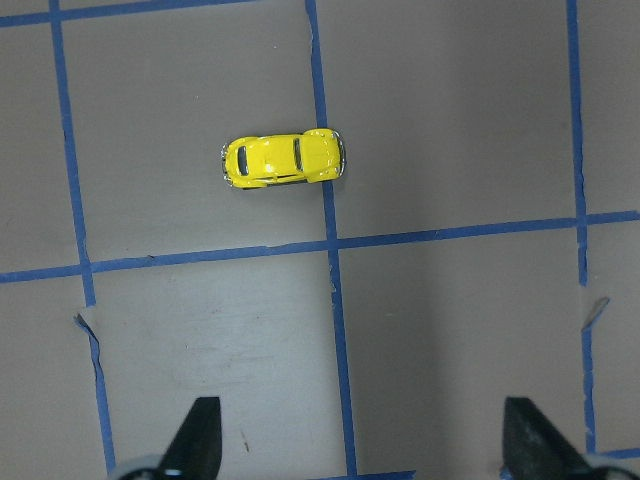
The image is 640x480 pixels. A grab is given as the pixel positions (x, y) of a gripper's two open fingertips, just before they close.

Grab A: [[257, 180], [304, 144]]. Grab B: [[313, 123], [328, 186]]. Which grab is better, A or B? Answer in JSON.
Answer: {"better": "B", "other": "too_narrow"}

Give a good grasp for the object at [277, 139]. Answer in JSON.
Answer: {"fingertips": [[281, 127], [289, 195]]}

